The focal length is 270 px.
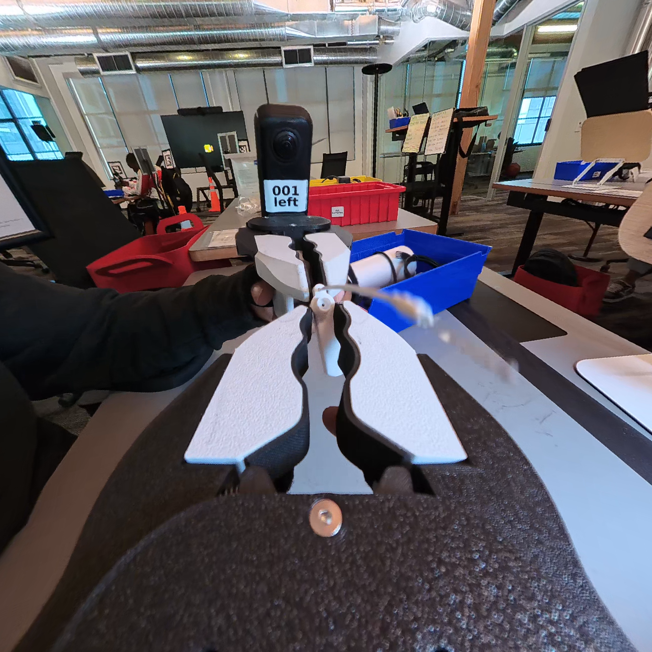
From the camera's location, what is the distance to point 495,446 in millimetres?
65

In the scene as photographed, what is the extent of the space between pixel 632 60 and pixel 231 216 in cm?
186.7

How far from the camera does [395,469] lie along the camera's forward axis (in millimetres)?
60

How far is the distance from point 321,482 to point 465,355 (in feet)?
0.91

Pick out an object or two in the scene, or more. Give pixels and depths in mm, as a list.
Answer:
- blue bin [441, 282]: 451 mm

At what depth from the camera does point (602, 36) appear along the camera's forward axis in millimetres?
3341

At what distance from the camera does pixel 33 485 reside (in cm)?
27.0

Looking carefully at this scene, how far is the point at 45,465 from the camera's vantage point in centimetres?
28.8

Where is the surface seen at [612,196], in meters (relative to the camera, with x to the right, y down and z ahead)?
(1.337, -0.605, 1.277)

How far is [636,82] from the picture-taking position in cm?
122.2

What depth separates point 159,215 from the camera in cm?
399.8

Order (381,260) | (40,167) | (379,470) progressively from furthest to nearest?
(40,167), (381,260), (379,470)

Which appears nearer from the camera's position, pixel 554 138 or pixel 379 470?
pixel 379 470

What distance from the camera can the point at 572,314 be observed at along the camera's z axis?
477 mm

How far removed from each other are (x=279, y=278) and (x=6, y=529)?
32.5 cm

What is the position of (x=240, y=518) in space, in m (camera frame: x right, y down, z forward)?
(-0.015, 0.035, 0.049)

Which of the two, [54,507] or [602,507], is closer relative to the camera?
[602,507]

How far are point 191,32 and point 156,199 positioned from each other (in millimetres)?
2611
